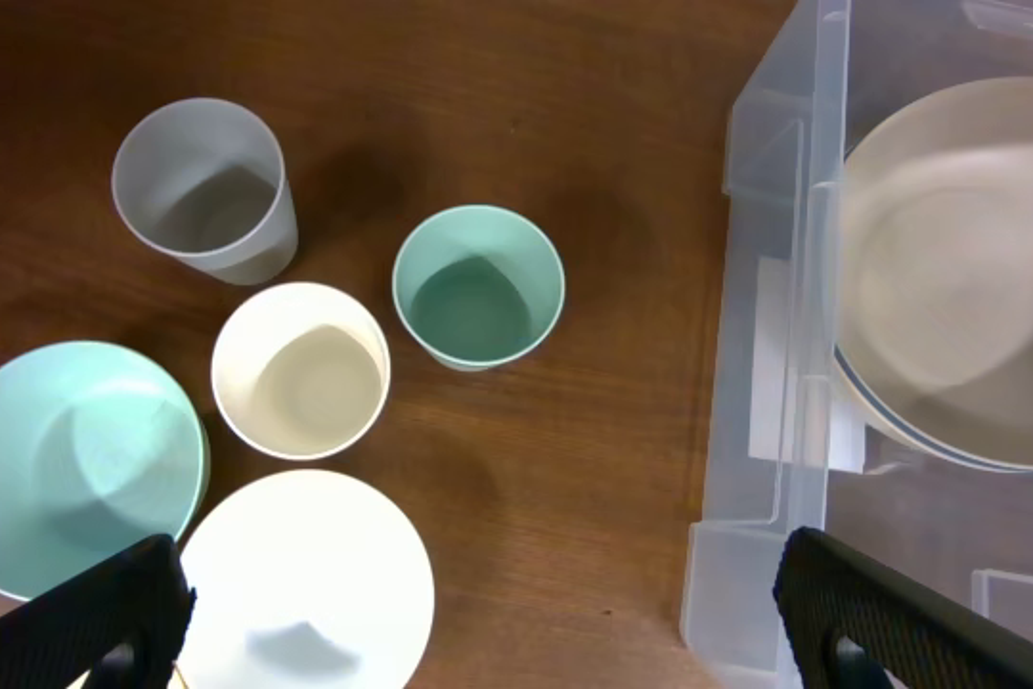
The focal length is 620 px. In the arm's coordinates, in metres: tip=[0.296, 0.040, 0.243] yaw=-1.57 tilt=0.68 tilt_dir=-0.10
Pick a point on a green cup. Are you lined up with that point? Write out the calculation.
Green cup: pixel (477, 266)
Going straight down, the gripper lands at: (450, 508)
Gap right in the image: about 0.012 m
Gap up in the image: about 0.134 m
Image right, in the arm's axes = (cos(yaw), sin(yaw)) = (cos(-1.57), sin(-1.57)) = (0.001, -1.000)
Image up, in the arm's axes = (-sin(yaw), cos(yaw)) = (1.000, 0.001)
Move = gap right * image right + gap up * image up = 0.012 * (0.001, -1.000) + 0.134 * (1.000, 0.001) = (0.134, -0.012) m
Target = tip + move = (0.296, 0.040) + (0.134, -0.012) = (0.430, 0.028) m
Length of the move = sqrt(0.134^2 + (-0.012)^2) = 0.135 m
Lined up (within 0.02 m)? 0.135 >= 0.02, so no
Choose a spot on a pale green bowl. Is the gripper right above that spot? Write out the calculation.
Pale green bowl: pixel (73, 446)
Going straight down, the gripper lands at: (450, 508)
Gap right in the image: about -0.203 m
Gap up in the image: about 0.030 m
Image right, in the arm's axes = (cos(yaw), sin(yaw)) = (cos(-1.57), sin(-1.57)) = (0.001, -1.000)
Image up, in the arm's axes = (-sin(yaw), cos(yaw)) = (1.000, 0.001)
Move = gap right * image right + gap up * image up = -0.203 * (0.001, -1.000) + 0.030 * (1.000, 0.001) = (0.030, 0.203) m
Target = tip + move = (0.296, 0.040) + (0.030, 0.203) = (0.326, 0.243) m
Length of the move = sqrt(0.030^2 + 0.203^2) = 0.205 m
Lined up (within 0.02 m)? 0.205 >= 0.02, so no
